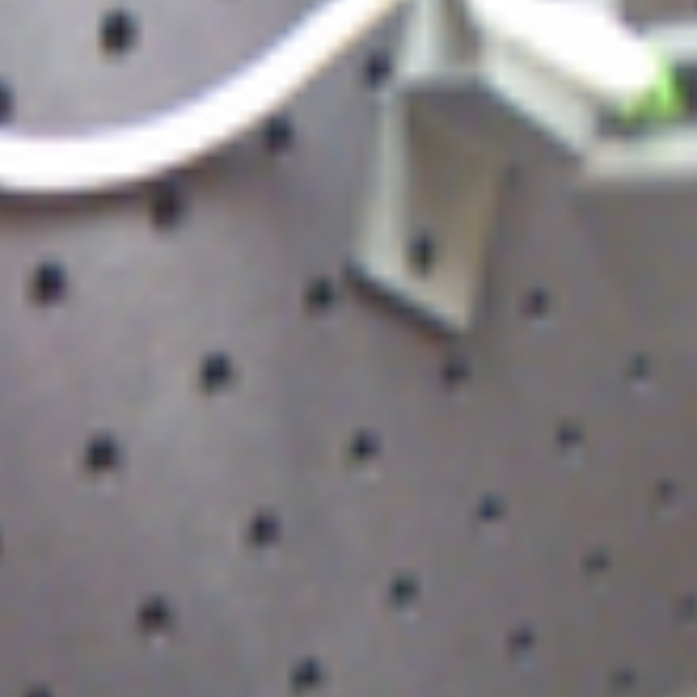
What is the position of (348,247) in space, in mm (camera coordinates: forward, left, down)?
(254, 0, -15)

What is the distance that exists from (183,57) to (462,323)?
0.071m

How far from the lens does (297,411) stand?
0.250 m

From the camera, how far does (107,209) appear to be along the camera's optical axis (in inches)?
8.85

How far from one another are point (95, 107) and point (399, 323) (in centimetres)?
7.1

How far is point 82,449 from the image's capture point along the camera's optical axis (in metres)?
0.225

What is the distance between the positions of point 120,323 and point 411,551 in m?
0.074

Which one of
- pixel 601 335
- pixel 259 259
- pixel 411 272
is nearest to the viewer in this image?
pixel 259 259

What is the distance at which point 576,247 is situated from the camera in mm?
290

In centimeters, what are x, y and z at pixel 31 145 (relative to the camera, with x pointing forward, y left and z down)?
(21.1, 5.1, -2.4)

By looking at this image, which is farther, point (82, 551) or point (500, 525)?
point (500, 525)

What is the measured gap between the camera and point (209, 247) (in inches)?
9.32

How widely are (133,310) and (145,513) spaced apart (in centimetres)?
2.7

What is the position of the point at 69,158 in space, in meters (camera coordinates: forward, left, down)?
(0.214, 0.045, -0.023)

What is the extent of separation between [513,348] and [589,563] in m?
0.049

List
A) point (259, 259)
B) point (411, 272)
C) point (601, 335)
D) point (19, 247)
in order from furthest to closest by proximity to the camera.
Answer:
point (601, 335)
point (411, 272)
point (259, 259)
point (19, 247)

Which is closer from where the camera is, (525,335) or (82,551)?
(82,551)

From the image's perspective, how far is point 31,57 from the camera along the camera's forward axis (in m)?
0.215

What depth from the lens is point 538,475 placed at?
28.6 cm

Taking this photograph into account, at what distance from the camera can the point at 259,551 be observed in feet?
0.813

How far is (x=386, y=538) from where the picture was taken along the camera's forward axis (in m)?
0.264

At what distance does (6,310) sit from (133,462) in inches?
1.23

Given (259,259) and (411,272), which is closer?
(259,259)
